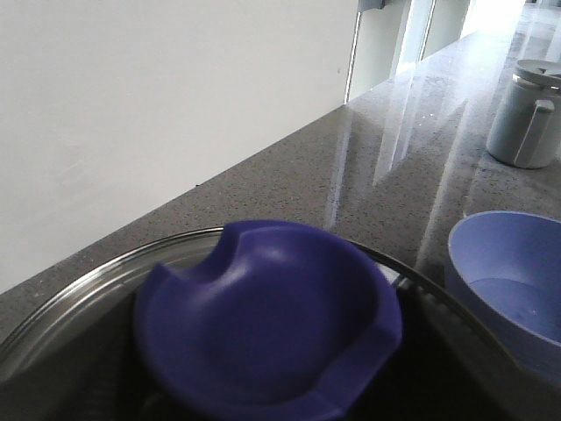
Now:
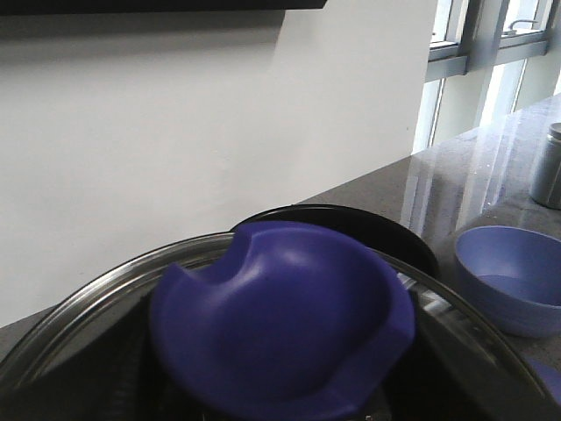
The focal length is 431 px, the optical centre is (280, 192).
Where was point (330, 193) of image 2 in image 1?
[250, 163]
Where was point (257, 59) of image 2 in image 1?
out of view
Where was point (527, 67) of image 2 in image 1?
[436, 3]
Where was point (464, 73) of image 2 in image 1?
[381, 6]
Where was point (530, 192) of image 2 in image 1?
[488, 147]
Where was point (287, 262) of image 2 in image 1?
moved
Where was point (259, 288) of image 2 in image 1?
moved
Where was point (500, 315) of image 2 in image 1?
[528, 359]
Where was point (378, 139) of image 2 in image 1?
[305, 85]
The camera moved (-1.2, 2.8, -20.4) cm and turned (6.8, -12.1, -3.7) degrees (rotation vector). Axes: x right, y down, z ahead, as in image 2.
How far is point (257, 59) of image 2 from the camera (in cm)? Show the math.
In image 1: out of view, so can't triangulate
Depth ≈ 53.1 cm
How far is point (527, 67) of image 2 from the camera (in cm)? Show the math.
In image 1: (436, 3)
Lens distortion: small
Without the rotation = (436, 3) rotated by (-6.8, 12.1, 3.7) degrees = (551, 59)
Disparity in x = 551 - 527 = 24 px
Pixels from centre = 551 - 280 = 271 px
Depth = (focal length * move right - pixels from centre * move ahead) / disparity = (431 * (-1.2) - 271 * (-20.4)) / 24 = (-517.2 - (-5528.4)) / 24 = 5011.2 / 24 = 208.8 cm
